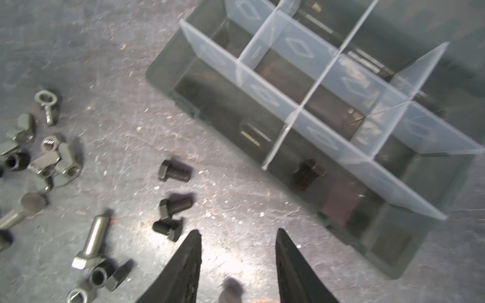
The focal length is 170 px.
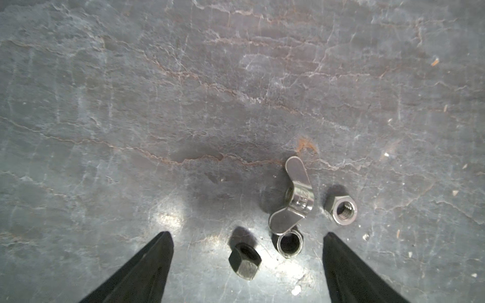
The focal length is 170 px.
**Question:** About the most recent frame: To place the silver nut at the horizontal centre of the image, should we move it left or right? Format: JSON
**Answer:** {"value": "left"}

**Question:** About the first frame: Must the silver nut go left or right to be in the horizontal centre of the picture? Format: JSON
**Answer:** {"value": "right"}

